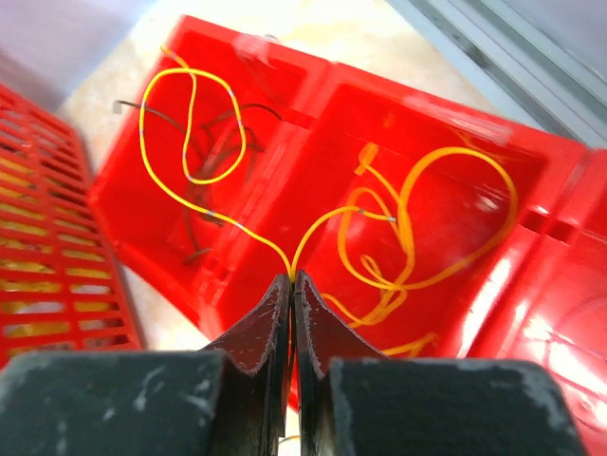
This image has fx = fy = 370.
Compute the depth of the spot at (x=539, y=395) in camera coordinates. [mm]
32 mm
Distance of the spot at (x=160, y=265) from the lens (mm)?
260 mm
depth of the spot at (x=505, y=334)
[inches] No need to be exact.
5 in
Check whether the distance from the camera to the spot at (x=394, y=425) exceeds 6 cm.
No
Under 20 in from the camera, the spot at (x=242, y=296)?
Yes
